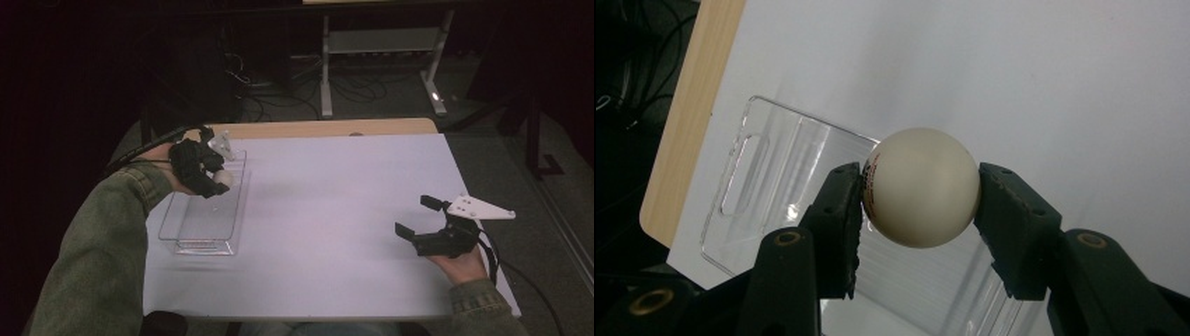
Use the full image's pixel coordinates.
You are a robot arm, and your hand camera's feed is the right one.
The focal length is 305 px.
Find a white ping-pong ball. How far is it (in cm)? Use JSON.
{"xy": [921, 189], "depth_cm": 7.8}
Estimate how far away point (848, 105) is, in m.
0.320
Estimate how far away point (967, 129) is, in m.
0.283
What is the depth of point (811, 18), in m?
0.333
